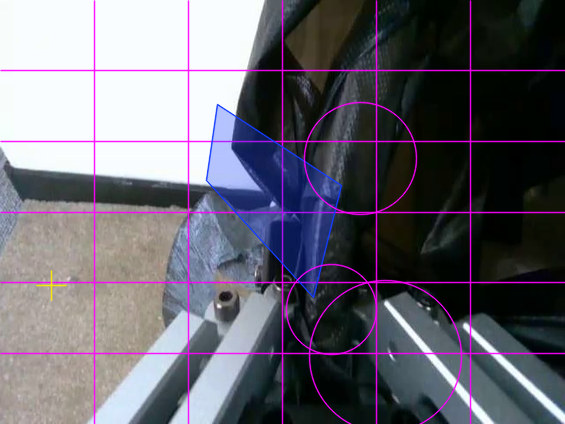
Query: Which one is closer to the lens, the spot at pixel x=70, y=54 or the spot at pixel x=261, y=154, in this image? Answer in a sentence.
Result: The spot at pixel x=261, y=154 is closer.
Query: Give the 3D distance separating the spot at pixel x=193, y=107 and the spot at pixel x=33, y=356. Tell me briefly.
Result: About 36.6 cm, straight-line.
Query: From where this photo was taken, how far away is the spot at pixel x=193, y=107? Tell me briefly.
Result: Somewhere near 45.0 cm.
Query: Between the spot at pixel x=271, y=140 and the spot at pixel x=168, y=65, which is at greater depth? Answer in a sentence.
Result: I think the spot at pixel x=168, y=65.
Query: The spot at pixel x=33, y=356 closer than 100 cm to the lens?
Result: Yes.
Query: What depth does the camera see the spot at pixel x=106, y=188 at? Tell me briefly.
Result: Close to 53.7 cm.
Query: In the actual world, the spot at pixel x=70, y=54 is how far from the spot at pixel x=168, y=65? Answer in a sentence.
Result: It comes to 12.7 cm.
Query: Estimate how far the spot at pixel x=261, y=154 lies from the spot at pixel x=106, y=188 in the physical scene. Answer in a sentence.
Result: It's about 53.5 cm.
